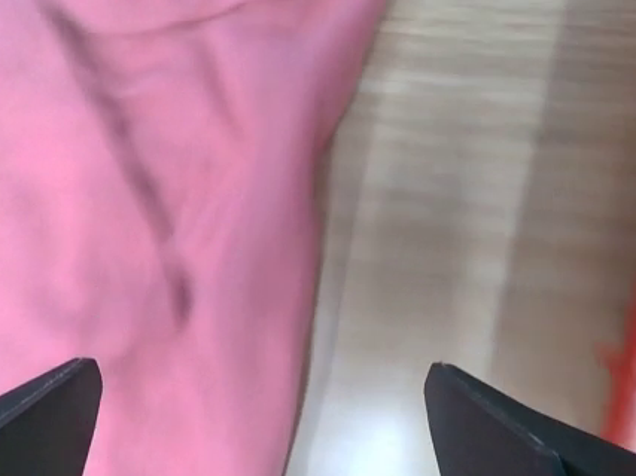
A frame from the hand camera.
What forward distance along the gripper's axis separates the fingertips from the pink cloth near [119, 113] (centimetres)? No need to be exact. 13 centimetres.
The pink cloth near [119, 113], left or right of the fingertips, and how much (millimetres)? From here, 59 millimetres to the left.
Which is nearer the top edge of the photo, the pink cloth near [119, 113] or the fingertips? The pink cloth near [119, 113] is nearer the top of the photo than the fingertips.
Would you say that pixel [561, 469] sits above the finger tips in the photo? No.
